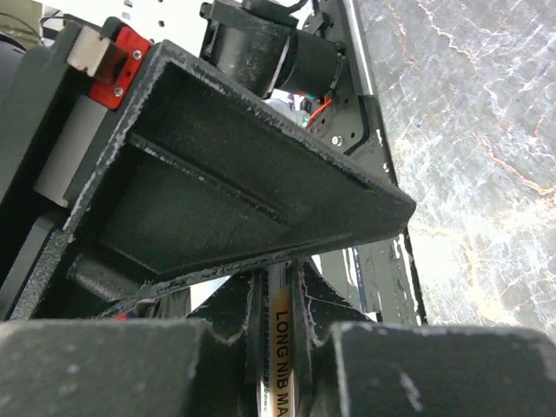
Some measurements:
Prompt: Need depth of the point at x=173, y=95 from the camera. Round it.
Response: Around 9 cm.

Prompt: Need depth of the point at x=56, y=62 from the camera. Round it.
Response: Around 8 cm.

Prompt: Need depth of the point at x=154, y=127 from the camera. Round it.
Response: Around 9 cm.

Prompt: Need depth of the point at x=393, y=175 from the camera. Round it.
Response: Around 33 cm.

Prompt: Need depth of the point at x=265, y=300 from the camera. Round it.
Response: Around 9 cm.

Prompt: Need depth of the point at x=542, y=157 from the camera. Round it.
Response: Around 22 cm.

